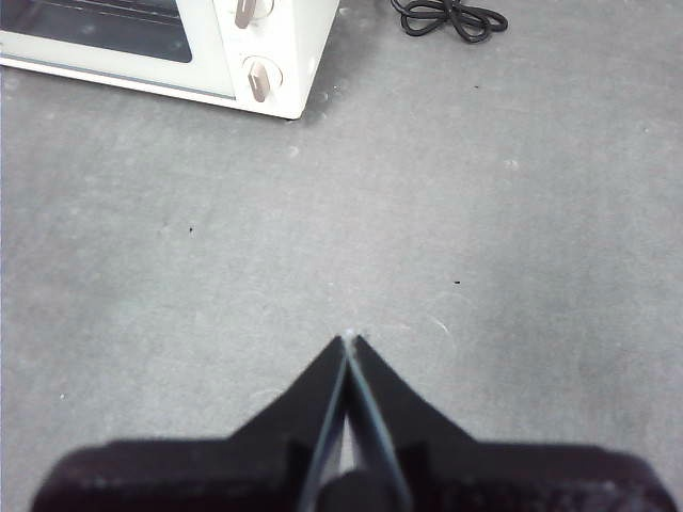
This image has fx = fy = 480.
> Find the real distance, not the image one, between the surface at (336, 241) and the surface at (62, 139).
Straight line: 294mm.
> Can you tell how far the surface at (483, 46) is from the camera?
Around 568mm.
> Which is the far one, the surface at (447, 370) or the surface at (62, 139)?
It's the surface at (62, 139).
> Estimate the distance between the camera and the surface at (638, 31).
It's roughly 591mm from the lens.
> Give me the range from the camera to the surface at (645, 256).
It's roughly 448mm from the lens.
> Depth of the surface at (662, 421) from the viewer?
I'd estimate 381mm.
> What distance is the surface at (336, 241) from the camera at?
Its depth is about 443mm.
